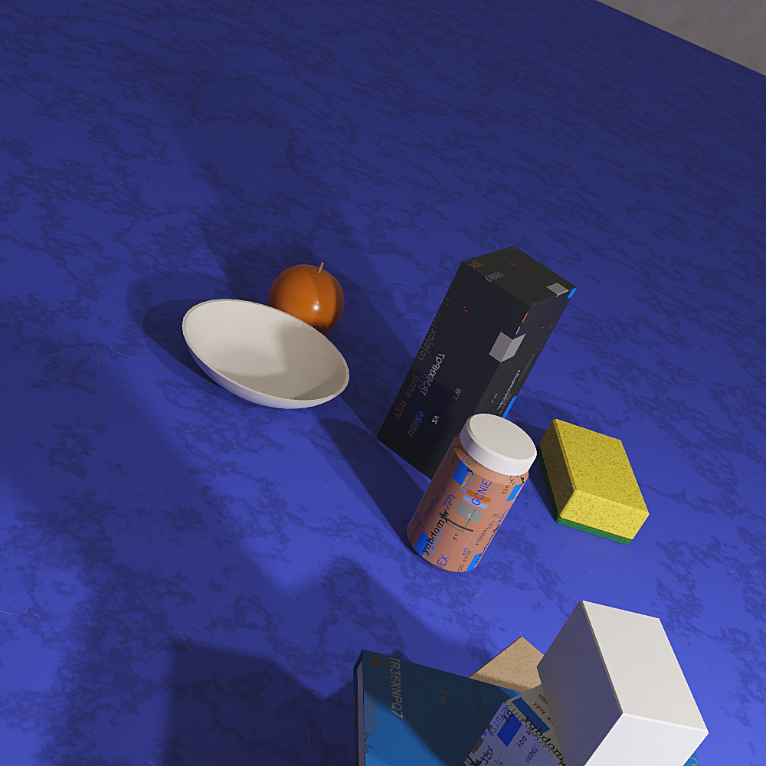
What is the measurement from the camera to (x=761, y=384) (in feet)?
4.62

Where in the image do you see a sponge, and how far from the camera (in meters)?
(590, 482), 0.952 meters

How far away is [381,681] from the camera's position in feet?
1.91

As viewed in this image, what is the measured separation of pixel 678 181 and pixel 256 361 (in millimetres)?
1368

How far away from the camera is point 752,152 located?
8.609ft

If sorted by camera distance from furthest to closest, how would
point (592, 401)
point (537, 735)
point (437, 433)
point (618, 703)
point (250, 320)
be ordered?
point (592, 401) > point (250, 320) > point (437, 433) > point (537, 735) > point (618, 703)

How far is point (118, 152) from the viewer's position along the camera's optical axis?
122.4 cm

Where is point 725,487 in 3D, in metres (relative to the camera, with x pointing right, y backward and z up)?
(0.346, -1.132, -0.106)

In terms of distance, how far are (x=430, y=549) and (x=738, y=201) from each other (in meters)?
1.56

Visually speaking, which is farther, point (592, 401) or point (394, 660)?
point (592, 401)

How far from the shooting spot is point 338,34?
6.625 ft

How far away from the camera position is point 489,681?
0.64 m

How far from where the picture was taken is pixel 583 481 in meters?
0.95

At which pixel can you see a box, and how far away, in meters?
(475,352), 0.878 meters

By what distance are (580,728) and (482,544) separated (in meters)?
0.32

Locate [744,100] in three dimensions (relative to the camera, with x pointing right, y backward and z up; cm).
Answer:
(103.4, -320.9, 80.8)

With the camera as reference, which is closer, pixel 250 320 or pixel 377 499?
pixel 377 499

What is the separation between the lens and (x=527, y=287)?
2.860 ft

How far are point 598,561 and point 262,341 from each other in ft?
1.13
